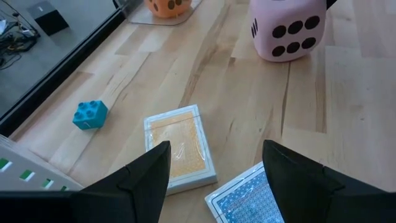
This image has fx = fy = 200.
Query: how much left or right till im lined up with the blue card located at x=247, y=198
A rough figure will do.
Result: Right 1 in
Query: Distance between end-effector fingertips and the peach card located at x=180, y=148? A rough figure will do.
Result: ~4 in
